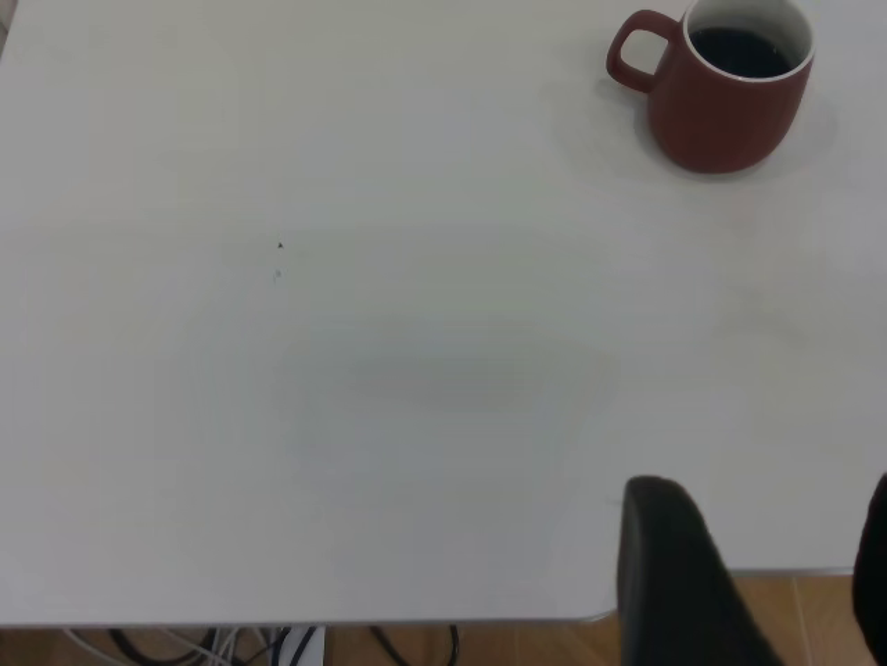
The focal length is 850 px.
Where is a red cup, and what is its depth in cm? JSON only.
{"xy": [721, 90], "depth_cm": 51.1}
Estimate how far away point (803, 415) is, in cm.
49.6
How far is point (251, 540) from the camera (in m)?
0.473
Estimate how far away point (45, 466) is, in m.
0.495
